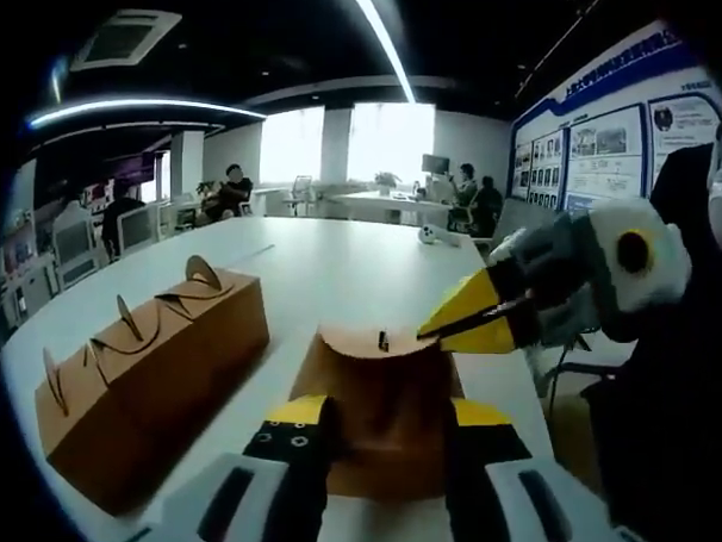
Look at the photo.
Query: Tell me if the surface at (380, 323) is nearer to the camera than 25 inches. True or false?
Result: True
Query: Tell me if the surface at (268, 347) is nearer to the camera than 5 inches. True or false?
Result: False
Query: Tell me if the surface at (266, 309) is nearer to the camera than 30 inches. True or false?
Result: True
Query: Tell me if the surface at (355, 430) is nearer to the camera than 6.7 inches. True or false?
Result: True
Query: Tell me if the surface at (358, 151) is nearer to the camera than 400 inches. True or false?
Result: True
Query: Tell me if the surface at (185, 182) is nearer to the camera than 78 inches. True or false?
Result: False
